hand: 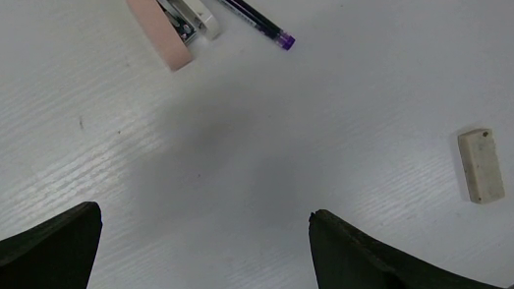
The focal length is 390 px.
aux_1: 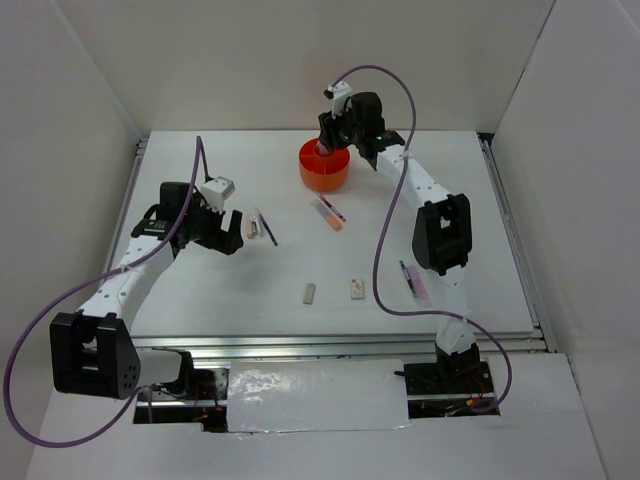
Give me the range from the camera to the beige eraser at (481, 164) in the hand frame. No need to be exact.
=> around 28 centimeters
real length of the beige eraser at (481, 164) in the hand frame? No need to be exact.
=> around 6 centimeters
